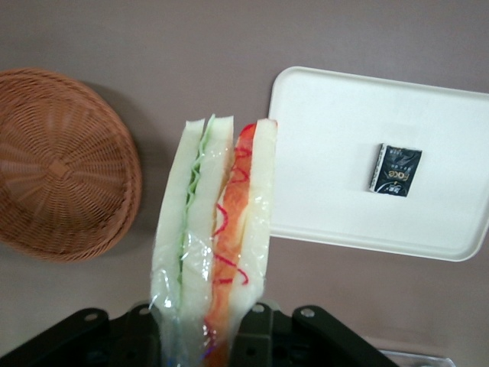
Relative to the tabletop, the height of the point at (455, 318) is 0 cm.
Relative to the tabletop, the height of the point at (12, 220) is 3 cm.
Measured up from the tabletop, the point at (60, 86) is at 5 cm.
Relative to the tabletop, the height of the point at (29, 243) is 4 cm.
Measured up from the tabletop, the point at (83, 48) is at 0 cm.
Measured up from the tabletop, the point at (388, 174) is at 3 cm.
